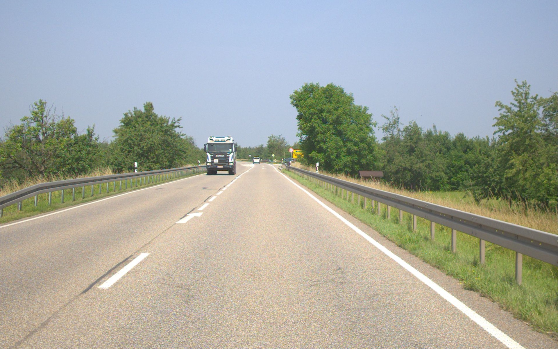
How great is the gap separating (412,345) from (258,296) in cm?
304

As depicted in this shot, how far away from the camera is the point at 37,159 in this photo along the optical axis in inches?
2088

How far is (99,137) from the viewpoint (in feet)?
207

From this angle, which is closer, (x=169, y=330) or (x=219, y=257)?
(x=169, y=330)

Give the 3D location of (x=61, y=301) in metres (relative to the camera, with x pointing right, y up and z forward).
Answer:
(-2.25, -1.35, 10.38)

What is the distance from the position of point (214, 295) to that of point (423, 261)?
4.83 m

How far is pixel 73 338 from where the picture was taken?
27.2ft

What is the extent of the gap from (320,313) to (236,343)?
1.84 m

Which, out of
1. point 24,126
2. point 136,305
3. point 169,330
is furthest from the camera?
point 24,126

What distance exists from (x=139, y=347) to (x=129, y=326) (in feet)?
3.13

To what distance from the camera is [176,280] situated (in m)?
12.2

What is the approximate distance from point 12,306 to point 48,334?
1705mm

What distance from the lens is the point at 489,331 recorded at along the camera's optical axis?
8.79 meters

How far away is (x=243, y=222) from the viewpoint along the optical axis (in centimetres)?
2310

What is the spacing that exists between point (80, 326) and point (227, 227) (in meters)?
12.8

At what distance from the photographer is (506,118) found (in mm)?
70223

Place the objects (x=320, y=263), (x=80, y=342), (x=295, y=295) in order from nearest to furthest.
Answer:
(x=80, y=342), (x=295, y=295), (x=320, y=263)

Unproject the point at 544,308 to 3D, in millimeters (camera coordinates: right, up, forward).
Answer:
(2585, -1317, 9630)

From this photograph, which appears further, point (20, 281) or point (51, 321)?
point (20, 281)

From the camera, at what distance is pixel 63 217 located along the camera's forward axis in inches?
993

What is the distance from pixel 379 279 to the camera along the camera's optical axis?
40.9ft

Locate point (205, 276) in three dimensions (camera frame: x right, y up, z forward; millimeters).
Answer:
(-909, -1323, 12634)
